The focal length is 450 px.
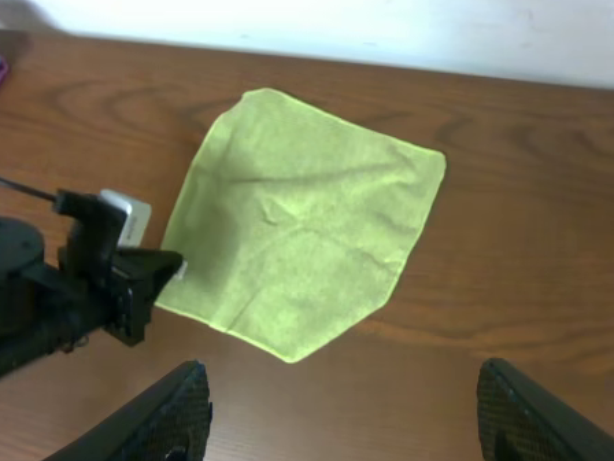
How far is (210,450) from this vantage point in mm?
471

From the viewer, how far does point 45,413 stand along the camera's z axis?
50.2 cm

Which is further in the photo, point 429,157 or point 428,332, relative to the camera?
point 429,157

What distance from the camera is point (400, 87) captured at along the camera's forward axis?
569mm

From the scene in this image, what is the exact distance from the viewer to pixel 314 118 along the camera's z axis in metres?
0.568

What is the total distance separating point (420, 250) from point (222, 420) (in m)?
0.284

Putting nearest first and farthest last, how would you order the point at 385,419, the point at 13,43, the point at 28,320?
the point at 28,320 < the point at 385,419 < the point at 13,43

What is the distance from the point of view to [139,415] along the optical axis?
7.0cm

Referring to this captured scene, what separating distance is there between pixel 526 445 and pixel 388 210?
0.460 meters

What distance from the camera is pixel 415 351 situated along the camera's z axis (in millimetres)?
475

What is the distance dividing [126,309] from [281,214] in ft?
0.692

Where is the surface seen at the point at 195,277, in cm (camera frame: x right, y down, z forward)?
(-12.8, 5.5, 52.5)

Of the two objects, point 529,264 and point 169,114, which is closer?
point 529,264

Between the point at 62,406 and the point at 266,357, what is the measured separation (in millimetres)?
230

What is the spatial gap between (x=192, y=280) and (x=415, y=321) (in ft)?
0.849

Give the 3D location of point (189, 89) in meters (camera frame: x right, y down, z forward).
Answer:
(-0.155, -0.187, 0.603)

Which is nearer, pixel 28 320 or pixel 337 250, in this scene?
pixel 28 320

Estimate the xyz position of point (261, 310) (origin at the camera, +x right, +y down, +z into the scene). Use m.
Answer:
(-0.050, 0.090, 0.506)

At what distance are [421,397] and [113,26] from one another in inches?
24.97

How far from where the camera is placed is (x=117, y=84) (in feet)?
2.025

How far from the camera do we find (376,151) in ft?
1.788

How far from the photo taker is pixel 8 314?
0.314 metres

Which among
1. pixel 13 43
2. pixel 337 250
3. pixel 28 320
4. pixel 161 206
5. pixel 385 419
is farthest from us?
pixel 13 43
